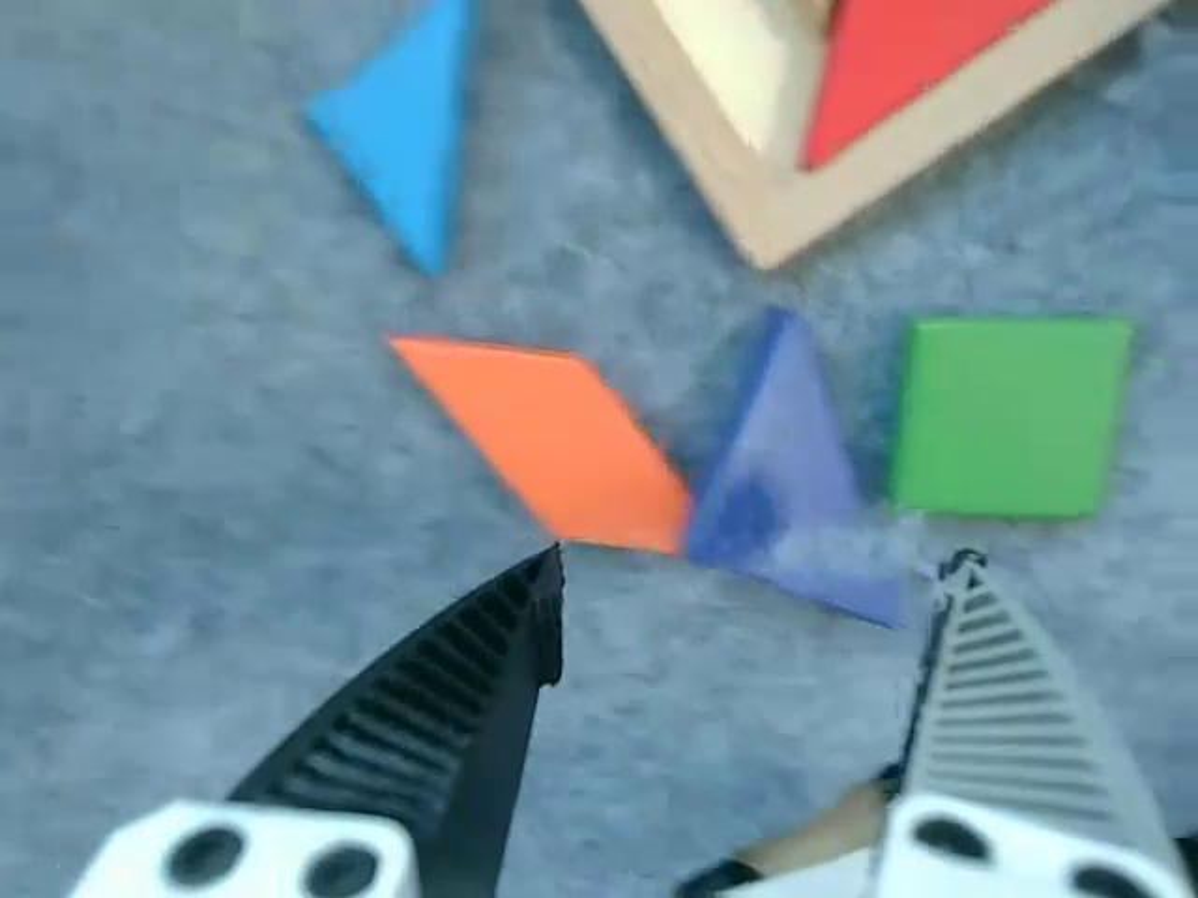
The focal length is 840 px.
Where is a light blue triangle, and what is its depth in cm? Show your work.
Location: (394, 122)
Opposite edges: (313, 125), (461, 137)
Size in pixels = sqrt((461 - 313)**2 + (137 - 125)**2) = 148 px
True size ~ 2.5 cm
Depth = focal length * true size / size in pixels = 840 * 2.5 / 148 = 14.2 cm
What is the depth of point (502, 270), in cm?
15.6
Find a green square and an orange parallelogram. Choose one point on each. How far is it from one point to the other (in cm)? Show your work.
Green square: at (1008, 397), depth ~ 14.3 cm
Orange parallelogram: at (538, 412), depth ~ 15.3 cm
Offset in the image plane ~ 8.0 cm
Depth offset = 15.3 - 14.3 = 1.0 cm
Total distance = sqrt(offset in the image plane**2 + depth offset**2) = sqrt(8.0**2 + 1.0**2) = 8.1 cm
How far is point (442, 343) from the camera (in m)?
0.154
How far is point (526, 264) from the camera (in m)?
0.156
